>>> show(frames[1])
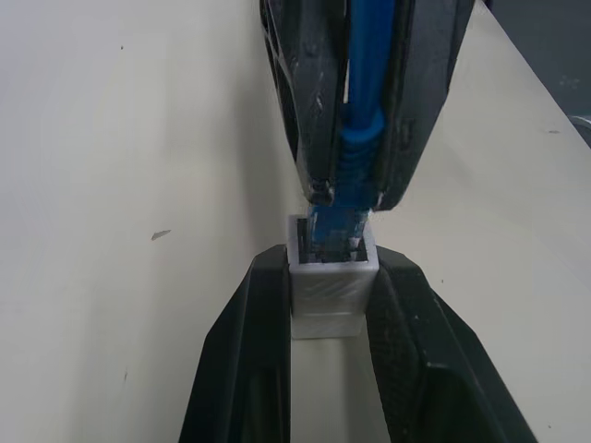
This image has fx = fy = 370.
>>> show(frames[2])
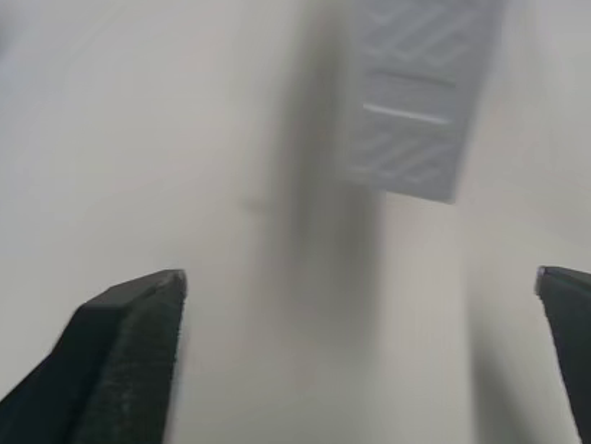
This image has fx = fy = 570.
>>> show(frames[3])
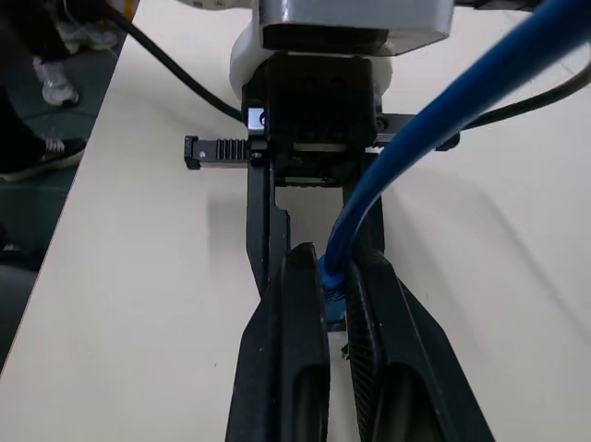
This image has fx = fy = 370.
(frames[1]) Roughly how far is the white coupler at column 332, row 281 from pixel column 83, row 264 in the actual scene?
roughly 0.082 metres
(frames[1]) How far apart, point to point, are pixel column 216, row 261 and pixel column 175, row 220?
roughly 0.022 metres
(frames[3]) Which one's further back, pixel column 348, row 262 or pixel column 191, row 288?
pixel column 191, row 288
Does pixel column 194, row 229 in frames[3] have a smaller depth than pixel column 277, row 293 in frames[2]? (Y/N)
N
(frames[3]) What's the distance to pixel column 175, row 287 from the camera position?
roughly 0.151 metres
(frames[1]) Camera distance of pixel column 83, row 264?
roughly 0.115 metres
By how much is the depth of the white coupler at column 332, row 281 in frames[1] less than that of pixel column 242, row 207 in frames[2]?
0.067 metres
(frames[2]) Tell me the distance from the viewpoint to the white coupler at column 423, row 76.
roughly 0.089 metres
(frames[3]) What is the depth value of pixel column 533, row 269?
roughly 0.179 metres
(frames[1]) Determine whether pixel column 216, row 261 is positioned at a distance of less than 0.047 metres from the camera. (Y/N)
N
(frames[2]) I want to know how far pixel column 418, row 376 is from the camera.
roughly 0.116 metres
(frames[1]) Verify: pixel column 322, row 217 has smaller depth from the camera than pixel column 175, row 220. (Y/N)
Y
